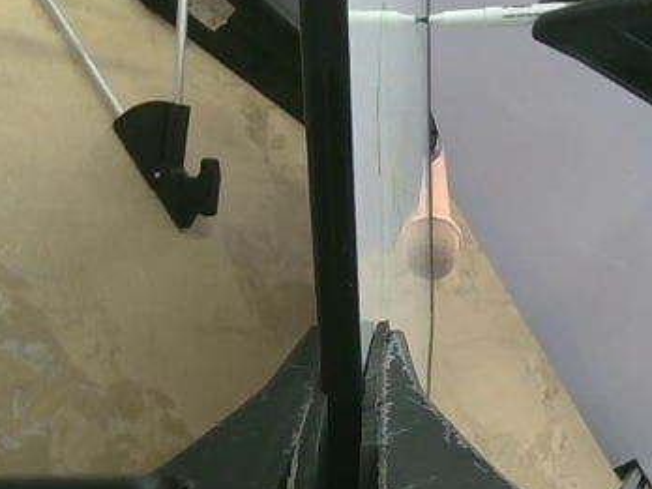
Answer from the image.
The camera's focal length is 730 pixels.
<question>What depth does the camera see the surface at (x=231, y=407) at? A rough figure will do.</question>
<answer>approx. 355 mm</answer>
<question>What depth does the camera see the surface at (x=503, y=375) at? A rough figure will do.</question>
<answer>approx. 613 mm</answer>
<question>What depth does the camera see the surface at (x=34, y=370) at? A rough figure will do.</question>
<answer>approx. 289 mm</answer>
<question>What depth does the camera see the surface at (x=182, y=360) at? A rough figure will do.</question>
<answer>approx. 349 mm</answer>
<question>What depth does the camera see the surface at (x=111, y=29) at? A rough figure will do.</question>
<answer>approx. 460 mm</answer>
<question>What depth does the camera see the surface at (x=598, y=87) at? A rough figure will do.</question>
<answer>approx. 702 mm</answer>
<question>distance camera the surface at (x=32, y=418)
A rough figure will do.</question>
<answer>approx. 278 mm</answer>
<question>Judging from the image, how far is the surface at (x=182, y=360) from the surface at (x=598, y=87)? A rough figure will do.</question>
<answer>approx. 532 mm</answer>
